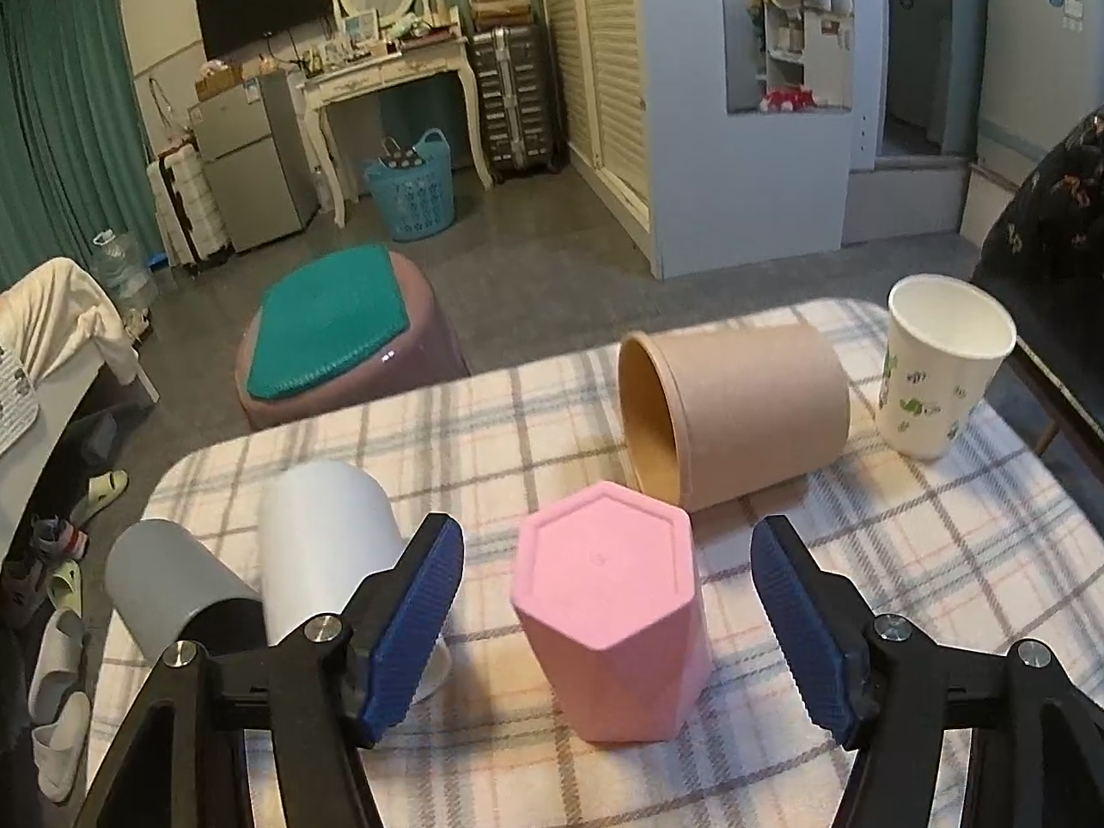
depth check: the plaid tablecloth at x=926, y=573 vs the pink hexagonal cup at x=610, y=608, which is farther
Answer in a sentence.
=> Comparing how far the plaid tablecloth at x=926, y=573 and the pink hexagonal cup at x=610, y=608 are from the camera, the farther is the plaid tablecloth.
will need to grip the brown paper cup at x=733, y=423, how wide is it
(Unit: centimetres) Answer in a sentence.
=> The brown paper cup at x=733, y=423 is roughly 7.6 cm across.
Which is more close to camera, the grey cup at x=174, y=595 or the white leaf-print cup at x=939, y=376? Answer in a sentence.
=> The grey cup at x=174, y=595 and the white leaf-print cup at x=939, y=376 differ in depth, and the closer of them is the grey cup.
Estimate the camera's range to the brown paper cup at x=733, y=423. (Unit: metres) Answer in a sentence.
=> From the lens, the brown paper cup at x=733, y=423 is about 0.205 m away.
